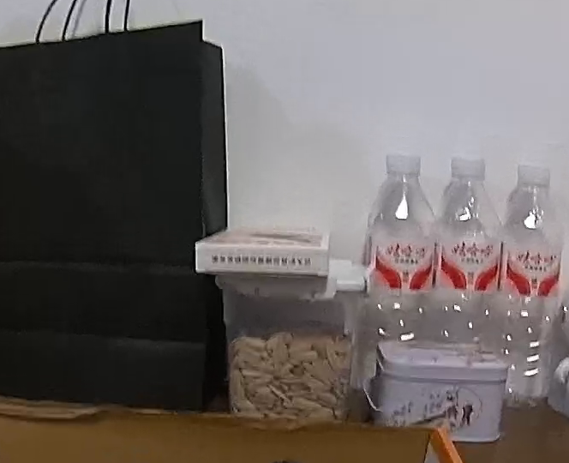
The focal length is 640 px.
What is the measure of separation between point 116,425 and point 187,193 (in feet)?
0.734

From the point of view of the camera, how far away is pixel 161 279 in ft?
1.666

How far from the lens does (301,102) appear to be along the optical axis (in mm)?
608

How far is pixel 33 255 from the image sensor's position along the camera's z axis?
1.713 ft

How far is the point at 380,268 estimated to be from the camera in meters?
0.560

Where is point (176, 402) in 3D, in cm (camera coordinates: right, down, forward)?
(-8.8, 14.0, 50.6)

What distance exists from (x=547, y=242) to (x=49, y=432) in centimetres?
45.3

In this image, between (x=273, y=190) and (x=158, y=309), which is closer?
(x=158, y=309)

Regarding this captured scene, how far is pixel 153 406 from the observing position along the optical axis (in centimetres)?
50.8

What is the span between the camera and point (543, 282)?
548 millimetres

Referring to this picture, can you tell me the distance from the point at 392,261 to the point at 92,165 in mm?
269

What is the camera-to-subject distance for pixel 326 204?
0.613m

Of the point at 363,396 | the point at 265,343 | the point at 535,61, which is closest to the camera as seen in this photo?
the point at 265,343

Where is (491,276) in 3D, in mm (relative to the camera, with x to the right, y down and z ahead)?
(188, 35, 555)

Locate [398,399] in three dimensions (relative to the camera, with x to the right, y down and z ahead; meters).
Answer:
(0.090, 0.126, 0.479)

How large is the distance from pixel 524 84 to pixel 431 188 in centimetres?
14.5

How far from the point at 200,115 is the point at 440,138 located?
0.782ft

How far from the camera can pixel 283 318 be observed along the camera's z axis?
1.617 ft

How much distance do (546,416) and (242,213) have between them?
0.349 metres

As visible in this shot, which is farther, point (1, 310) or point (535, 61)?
point (535, 61)

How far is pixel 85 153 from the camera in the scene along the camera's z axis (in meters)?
0.516

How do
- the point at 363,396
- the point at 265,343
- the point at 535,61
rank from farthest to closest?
the point at 535,61 > the point at 363,396 > the point at 265,343

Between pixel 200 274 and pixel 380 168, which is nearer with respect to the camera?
pixel 200 274
